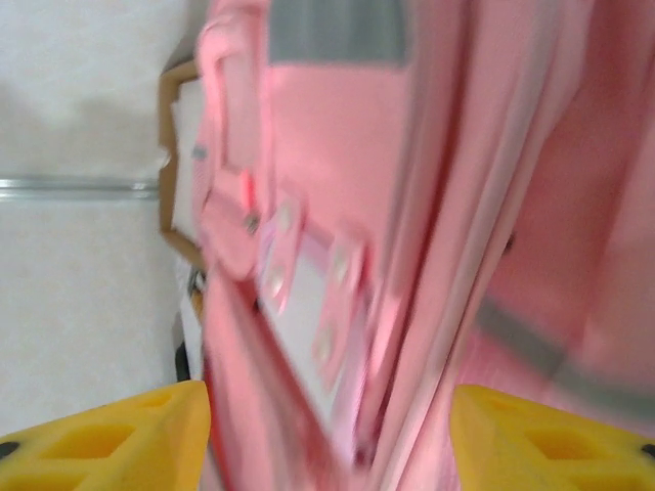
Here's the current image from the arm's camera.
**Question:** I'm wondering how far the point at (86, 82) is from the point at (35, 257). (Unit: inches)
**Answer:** About 13.9 in

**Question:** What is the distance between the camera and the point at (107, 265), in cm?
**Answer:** About 74.7 cm

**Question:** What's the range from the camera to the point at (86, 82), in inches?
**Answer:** About 19.6 in

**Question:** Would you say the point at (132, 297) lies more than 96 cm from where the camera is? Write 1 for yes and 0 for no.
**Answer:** 0

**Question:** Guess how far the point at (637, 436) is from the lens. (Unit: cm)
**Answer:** About 6.6 cm

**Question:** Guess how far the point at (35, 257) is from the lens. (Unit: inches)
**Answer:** About 26.9 in

